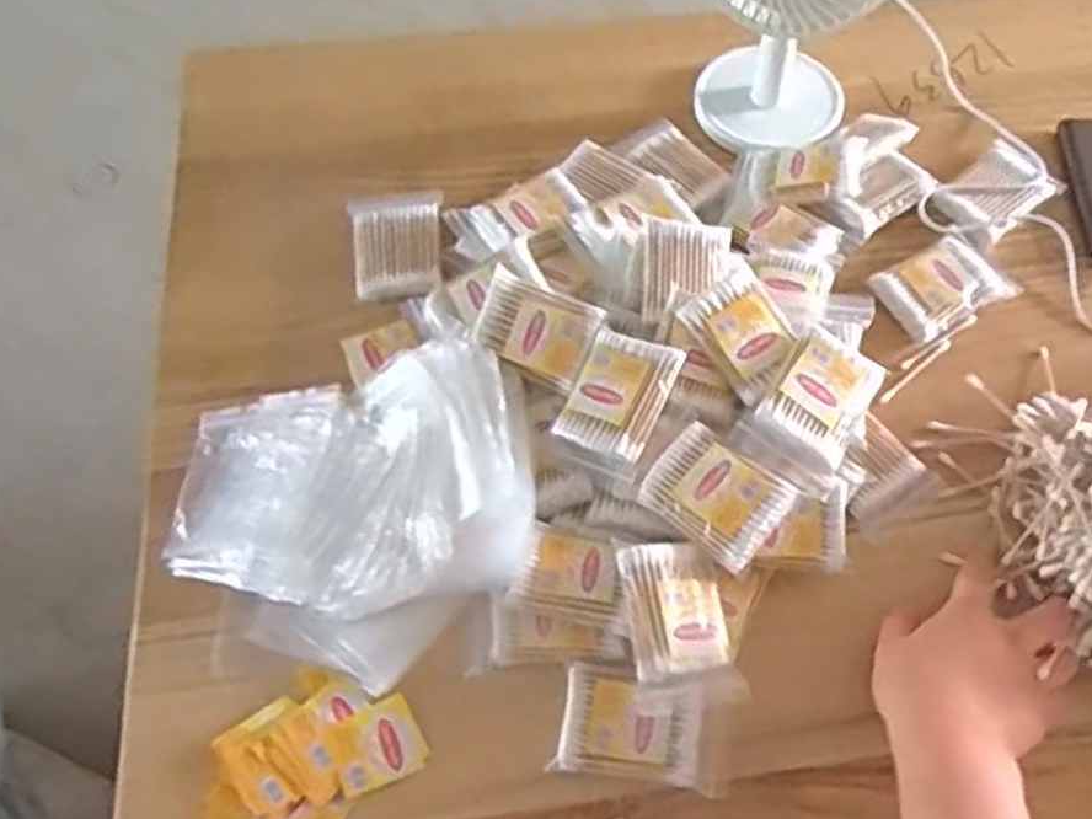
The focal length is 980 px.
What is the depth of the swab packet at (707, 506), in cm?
54.9
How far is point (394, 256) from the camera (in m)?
0.673
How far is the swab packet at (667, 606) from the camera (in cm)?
53.1
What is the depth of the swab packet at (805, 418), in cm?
57.6
